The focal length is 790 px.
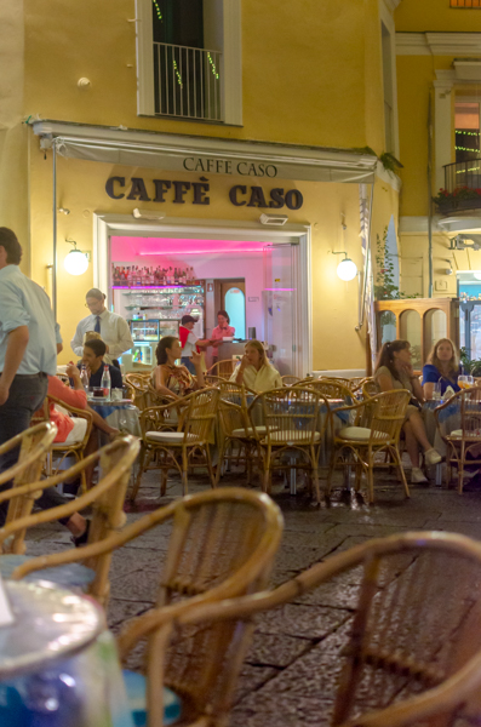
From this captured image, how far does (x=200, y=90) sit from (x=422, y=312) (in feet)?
14.8

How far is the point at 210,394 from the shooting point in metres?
6.29

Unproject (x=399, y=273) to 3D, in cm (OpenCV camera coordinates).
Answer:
(298, -169, 1474)

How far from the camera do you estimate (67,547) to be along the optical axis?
462cm

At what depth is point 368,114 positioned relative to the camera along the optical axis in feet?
38.0

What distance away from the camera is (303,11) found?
1121cm

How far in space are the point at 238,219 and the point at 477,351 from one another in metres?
4.99

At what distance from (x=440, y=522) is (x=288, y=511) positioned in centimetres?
109

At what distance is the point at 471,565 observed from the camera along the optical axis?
1.31 metres

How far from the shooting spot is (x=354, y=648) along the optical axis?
1421 mm

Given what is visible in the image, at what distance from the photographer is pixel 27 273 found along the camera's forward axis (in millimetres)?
9086

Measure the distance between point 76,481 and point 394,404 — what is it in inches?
101

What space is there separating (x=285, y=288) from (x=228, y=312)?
14.0 ft

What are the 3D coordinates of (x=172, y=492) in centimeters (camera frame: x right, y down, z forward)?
(-56, 107, 652)

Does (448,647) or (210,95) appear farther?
(210,95)

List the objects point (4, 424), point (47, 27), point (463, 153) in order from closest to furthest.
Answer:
point (4, 424)
point (47, 27)
point (463, 153)

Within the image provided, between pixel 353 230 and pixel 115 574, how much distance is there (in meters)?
8.25

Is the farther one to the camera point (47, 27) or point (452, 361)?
point (47, 27)

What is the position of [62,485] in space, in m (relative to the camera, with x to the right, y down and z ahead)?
(-1.33, 0.91, 5.89)

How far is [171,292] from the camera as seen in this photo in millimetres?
14117

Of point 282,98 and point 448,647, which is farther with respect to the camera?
point 282,98

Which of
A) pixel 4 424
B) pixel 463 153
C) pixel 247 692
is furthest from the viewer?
pixel 463 153

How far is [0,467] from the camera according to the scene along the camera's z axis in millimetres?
3611
